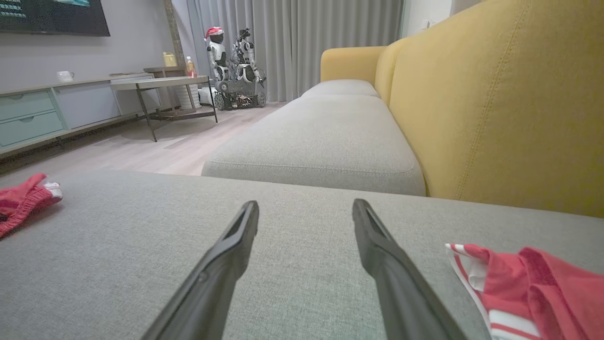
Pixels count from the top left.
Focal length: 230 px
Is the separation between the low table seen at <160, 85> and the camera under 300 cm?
yes

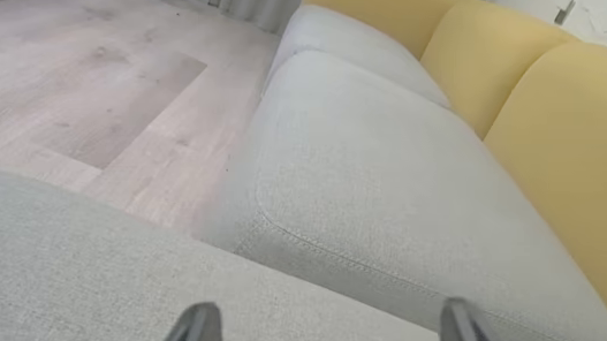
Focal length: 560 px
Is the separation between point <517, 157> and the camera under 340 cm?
yes

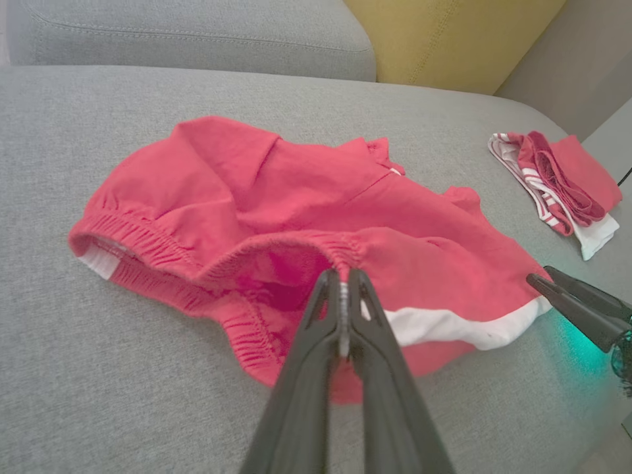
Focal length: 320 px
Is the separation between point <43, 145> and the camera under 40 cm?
yes

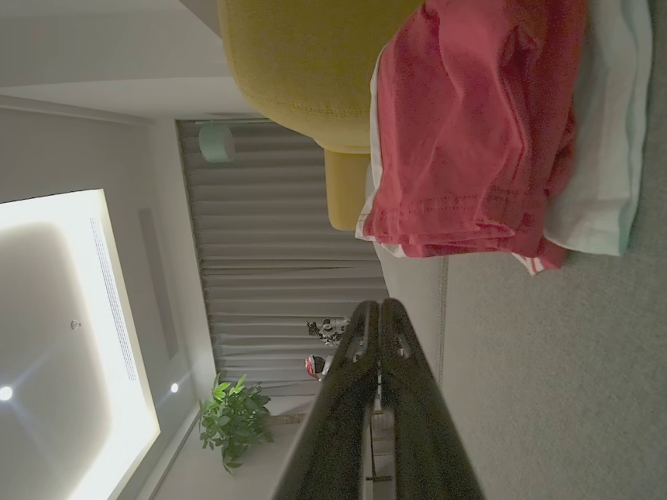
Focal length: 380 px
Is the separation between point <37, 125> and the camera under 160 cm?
no

